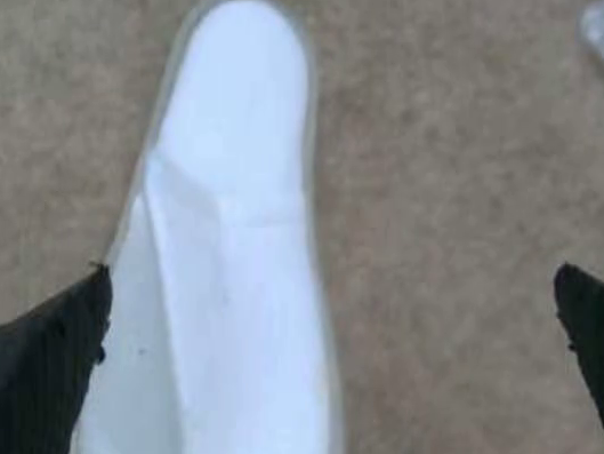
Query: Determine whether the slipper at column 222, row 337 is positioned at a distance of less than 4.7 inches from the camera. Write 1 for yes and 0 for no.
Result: 0
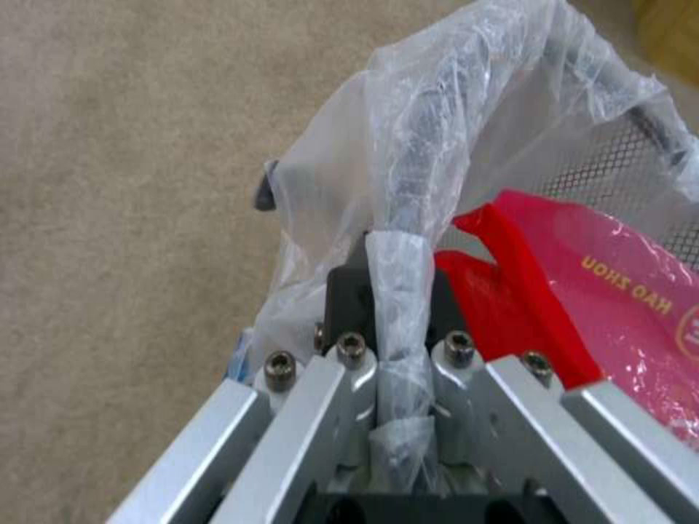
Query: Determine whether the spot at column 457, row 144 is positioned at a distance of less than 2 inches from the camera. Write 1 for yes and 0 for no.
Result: 0
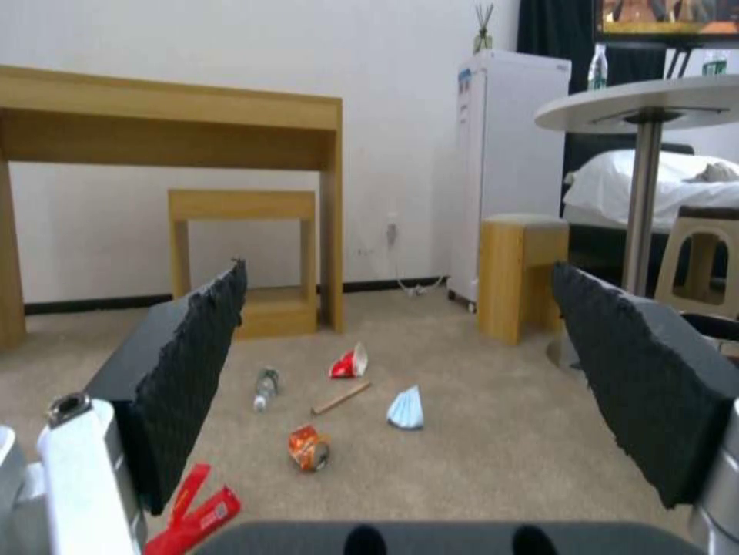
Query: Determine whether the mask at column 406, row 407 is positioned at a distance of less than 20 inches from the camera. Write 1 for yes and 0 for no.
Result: 0
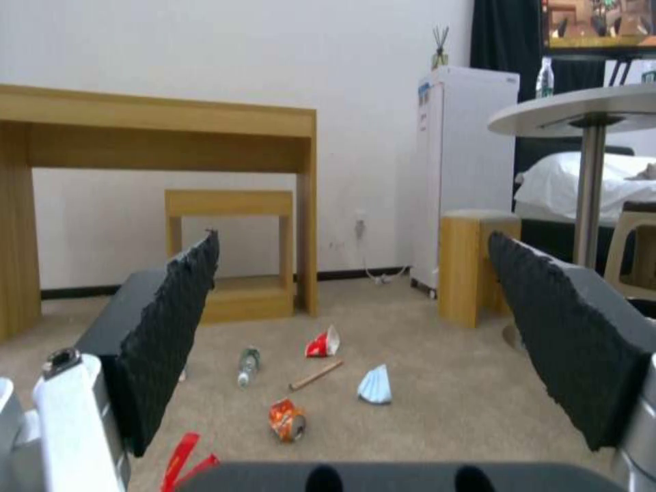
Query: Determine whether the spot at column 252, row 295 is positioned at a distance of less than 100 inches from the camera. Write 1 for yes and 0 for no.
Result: 1
